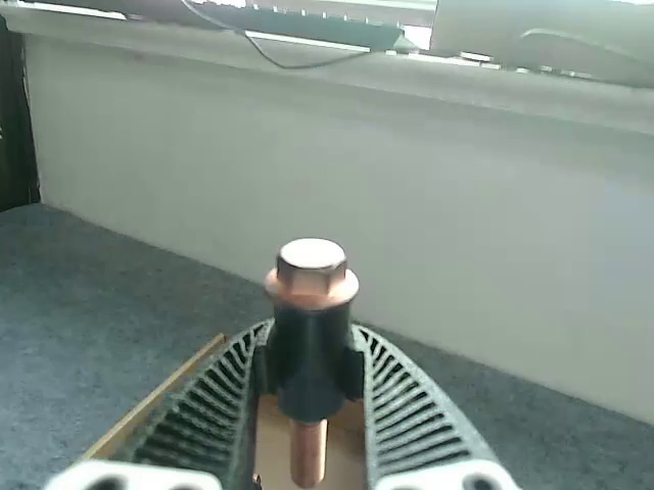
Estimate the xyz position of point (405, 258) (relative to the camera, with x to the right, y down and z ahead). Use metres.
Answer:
(0.064, 0.013, 0.441)

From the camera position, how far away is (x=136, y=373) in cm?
38.5

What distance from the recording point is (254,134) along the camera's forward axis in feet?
1.543

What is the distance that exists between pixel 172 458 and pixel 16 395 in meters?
0.352

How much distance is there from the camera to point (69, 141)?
60.8 cm

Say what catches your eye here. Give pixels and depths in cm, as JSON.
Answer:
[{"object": "dark sleeve", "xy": [308, 326], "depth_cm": 10.6}]

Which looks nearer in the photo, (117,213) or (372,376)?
(372,376)

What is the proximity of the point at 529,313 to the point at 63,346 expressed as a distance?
408mm

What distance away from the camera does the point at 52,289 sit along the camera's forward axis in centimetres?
48.7

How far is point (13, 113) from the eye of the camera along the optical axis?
609 mm

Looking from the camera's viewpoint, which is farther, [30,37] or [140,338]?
[30,37]

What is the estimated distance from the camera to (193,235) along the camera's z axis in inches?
22.15

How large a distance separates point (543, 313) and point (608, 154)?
0.463 feet

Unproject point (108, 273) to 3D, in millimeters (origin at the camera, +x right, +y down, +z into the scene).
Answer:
(-263, 32, 529)

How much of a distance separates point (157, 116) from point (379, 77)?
28.8 cm

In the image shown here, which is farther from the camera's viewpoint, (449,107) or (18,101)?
(18,101)

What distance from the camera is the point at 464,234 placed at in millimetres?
405

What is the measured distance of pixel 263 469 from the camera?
310 mm
